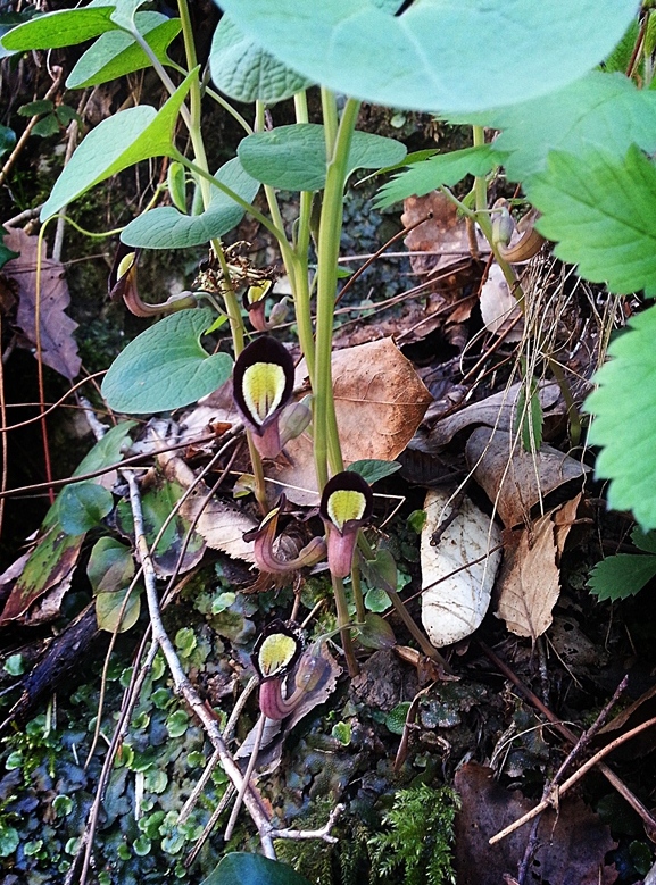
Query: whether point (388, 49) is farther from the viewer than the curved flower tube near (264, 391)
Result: no
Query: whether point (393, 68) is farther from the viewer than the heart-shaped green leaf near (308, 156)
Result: no
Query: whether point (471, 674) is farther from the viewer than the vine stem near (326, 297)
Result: yes
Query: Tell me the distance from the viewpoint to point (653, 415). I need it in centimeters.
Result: 19.1 cm
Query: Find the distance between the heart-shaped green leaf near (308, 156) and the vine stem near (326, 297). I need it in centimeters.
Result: 4.3 cm
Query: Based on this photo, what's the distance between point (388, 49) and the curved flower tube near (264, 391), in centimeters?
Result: 9.9 cm
